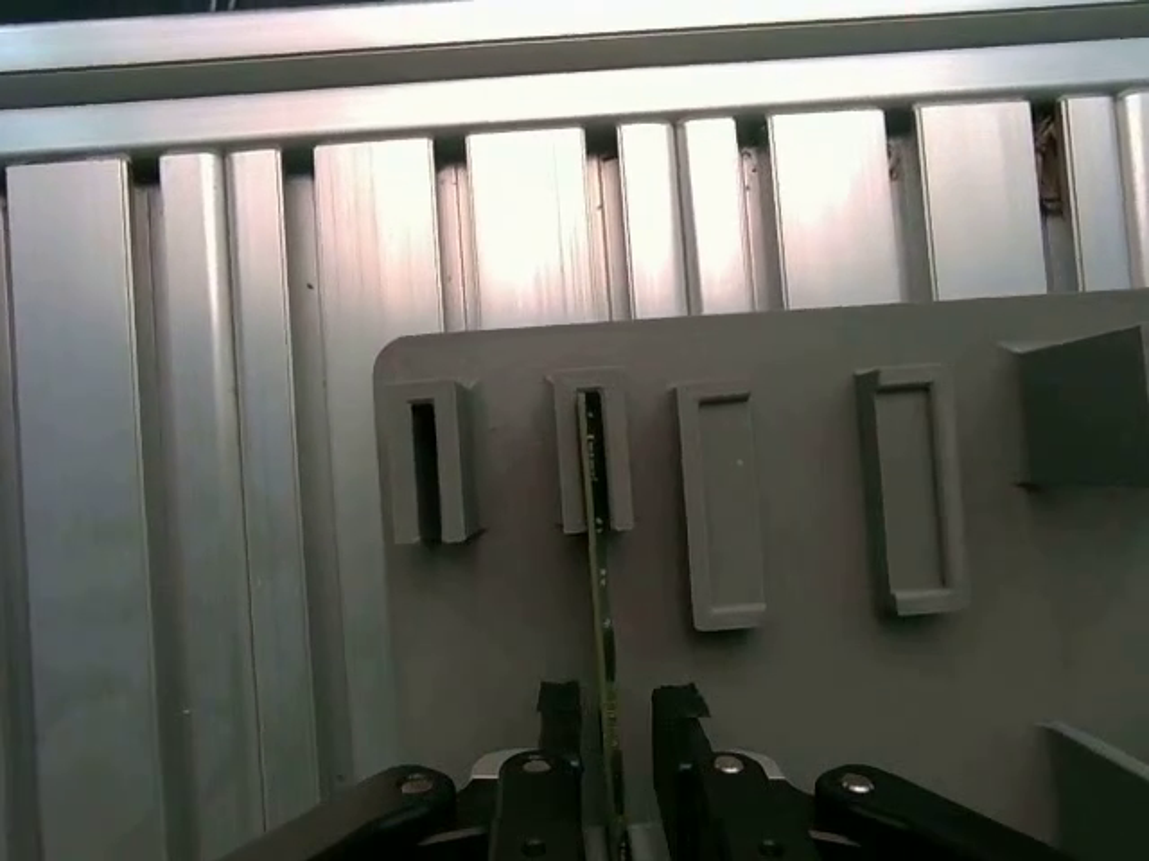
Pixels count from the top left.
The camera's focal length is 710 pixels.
Operator: What's the z-distance of the grey fixture plate at (936, 689) from the camera? No need to be exact. Answer in a sentence.
Robot: The grey fixture plate at (936, 689) sits about 17 cm away.
Operator: What length does the grey fixture block at (907, 426) have? No need to be exact. Tell me briefly.
Robot: Estimated 6 cm.
Operator: What's the distance to the grey fixture block at (907, 426) from the camera position? No need to be exact. Tell me briefly.
Robot: Depth: 17 cm.
